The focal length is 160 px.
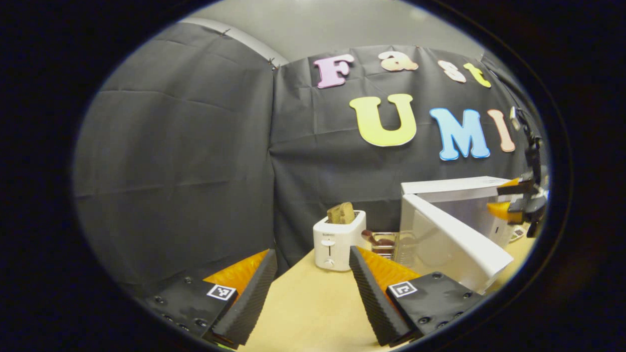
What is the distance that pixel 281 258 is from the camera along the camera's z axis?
85.9cm

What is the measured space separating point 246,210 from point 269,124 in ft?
2.027

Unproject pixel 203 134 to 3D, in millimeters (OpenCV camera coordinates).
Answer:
(-490, -215, 578)

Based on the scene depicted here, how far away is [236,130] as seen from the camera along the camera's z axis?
73.6 centimetres

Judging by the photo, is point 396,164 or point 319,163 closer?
point 396,164

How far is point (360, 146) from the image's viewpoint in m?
0.778

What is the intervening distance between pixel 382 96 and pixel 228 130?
2.848 ft

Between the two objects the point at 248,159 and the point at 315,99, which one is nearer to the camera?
the point at 248,159

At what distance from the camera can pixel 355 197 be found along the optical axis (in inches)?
31.20

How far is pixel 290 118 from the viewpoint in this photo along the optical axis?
92.7 cm

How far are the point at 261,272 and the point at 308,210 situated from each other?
0.803 metres

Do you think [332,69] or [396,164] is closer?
[396,164]

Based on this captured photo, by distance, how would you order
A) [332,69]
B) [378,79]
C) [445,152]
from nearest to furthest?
[445,152] → [378,79] → [332,69]

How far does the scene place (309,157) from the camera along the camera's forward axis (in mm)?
870

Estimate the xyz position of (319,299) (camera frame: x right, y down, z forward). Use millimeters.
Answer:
(18, 358, 295)

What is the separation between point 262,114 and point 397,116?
2.599 feet

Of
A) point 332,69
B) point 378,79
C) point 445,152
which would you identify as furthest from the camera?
point 332,69

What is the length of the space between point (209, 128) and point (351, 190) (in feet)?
2.552

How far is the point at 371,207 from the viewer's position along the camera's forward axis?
762mm

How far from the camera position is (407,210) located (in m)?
0.331

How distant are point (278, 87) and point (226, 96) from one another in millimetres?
476

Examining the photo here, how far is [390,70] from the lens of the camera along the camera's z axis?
742 millimetres

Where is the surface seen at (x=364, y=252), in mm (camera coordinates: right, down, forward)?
(46, 77, 123)
